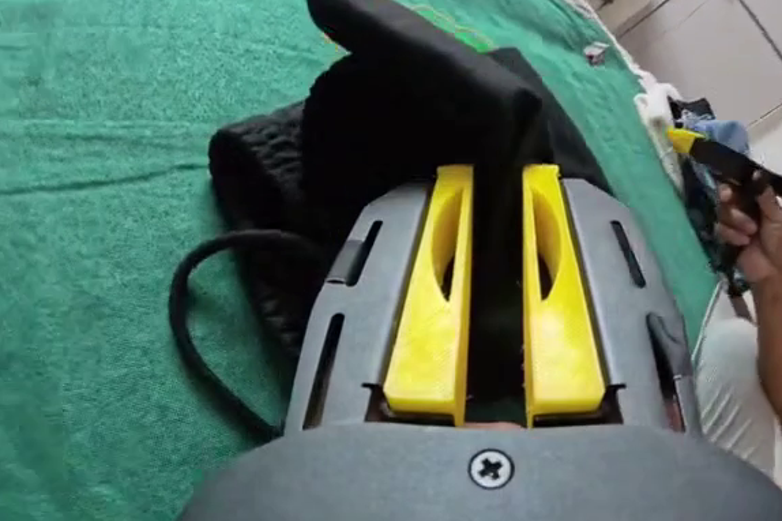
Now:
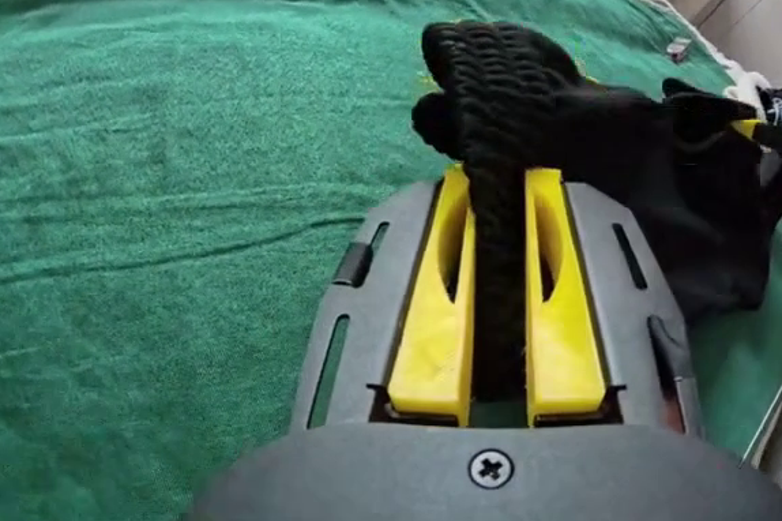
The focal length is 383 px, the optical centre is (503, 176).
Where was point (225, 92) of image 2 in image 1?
[114, 18]
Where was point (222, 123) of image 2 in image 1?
[105, 49]
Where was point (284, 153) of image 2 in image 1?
[161, 87]
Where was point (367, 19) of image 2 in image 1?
out of view
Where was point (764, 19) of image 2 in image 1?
[683, 41]
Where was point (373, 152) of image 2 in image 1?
[259, 98]
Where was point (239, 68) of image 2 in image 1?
out of view
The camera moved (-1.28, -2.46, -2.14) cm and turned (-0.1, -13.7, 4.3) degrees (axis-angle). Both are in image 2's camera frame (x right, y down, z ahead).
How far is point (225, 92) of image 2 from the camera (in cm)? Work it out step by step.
Same point in image 1: (114, 18)
Lens distortion: too large to triangulate
Depth by eye: about 23.9 cm
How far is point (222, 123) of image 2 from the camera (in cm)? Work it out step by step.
Same point in image 1: (105, 49)
Lens distortion: too large to triangulate
Depth by eye: about 22.7 cm
